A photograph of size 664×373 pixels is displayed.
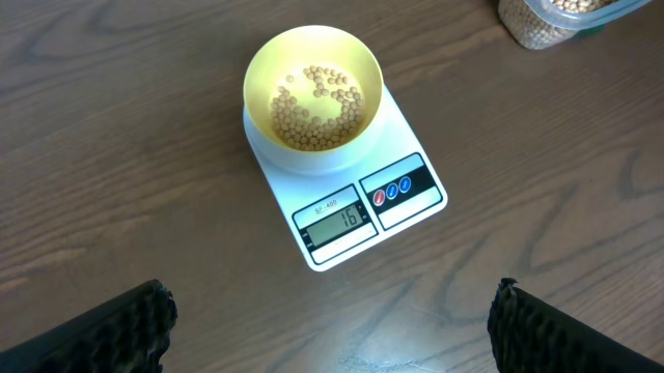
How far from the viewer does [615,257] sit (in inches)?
13.04

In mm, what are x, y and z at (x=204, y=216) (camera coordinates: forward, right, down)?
(344, -132, 30)

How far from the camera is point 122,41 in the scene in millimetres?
393

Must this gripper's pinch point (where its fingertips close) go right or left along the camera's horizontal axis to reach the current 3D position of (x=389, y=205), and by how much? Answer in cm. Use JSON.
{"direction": "right", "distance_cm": 5.4}

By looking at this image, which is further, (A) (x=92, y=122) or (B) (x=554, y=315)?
(A) (x=92, y=122)

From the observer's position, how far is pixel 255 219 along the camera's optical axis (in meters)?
0.34

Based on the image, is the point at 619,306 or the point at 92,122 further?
the point at 92,122

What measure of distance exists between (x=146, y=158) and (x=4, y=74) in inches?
8.07

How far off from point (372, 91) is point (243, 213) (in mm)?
175

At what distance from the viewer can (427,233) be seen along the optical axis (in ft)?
1.11

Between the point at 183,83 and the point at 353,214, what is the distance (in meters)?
0.24

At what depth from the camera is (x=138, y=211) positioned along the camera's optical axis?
34.5cm

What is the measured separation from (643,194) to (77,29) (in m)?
0.66

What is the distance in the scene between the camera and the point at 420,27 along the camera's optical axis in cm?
39.4

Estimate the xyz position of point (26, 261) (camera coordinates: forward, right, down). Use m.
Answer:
(0.334, -0.308, 0.075)

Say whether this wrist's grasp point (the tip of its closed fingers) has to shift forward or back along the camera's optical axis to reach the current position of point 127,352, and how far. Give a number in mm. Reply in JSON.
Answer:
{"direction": "back", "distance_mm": 18}

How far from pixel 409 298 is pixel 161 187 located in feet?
0.91

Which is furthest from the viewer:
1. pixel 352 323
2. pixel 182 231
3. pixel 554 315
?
pixel 182 231

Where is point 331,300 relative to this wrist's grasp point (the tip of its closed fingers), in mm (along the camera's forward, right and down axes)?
(228, -2, 76)

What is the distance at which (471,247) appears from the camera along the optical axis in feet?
1.10

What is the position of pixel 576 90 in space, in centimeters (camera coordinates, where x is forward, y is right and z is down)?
(37.4, 27.1, -10.8)

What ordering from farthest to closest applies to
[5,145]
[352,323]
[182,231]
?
[5,145] > [182,231] > [352,323]

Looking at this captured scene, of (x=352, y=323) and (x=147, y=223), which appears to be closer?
(x=352, y=323)

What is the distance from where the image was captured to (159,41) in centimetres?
39.2

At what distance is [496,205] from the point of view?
13.56 inches

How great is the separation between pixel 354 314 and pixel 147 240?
0.22 metres

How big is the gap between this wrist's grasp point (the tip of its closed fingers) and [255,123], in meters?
0.22
